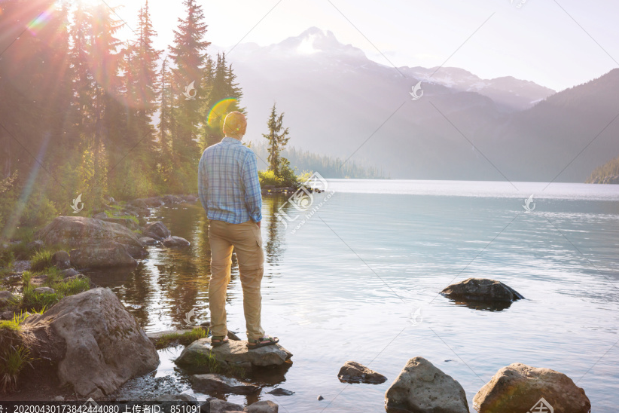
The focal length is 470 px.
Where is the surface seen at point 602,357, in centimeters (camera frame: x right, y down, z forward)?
(644, 332, 1038)

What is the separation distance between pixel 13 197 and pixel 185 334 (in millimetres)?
15408

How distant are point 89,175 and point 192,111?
4030cm

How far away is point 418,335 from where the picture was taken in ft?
37.1

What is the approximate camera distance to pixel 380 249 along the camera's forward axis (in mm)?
26631

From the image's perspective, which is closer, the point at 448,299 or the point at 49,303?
the point at 49,303

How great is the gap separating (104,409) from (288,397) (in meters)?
2.72

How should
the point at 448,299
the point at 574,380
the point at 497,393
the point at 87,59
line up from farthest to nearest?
the point at 87,59 → the point at 448,299 → the point at 574,380 → the point at 497,393

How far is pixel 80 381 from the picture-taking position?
22.5 ft

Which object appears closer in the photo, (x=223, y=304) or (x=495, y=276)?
(x=223, y=304)

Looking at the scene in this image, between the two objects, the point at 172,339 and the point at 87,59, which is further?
the point at 87,59

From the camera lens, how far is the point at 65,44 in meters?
37.2

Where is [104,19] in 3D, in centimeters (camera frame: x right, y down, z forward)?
(-2032, -1845, 4593)

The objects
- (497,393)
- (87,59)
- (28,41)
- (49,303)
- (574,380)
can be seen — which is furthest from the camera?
(87,59)

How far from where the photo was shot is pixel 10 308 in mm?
10893

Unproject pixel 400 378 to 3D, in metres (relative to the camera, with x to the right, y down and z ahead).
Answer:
(1.49, 2.84, 7.76)

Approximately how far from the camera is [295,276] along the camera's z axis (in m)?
17.8

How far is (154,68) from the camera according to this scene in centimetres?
7119

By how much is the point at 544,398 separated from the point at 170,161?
59724 millimetres

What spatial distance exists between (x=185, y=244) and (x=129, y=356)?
53.7 ft

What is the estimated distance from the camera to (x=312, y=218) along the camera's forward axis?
46.0 m

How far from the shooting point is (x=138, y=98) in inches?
2429

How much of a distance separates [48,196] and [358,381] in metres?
22.7
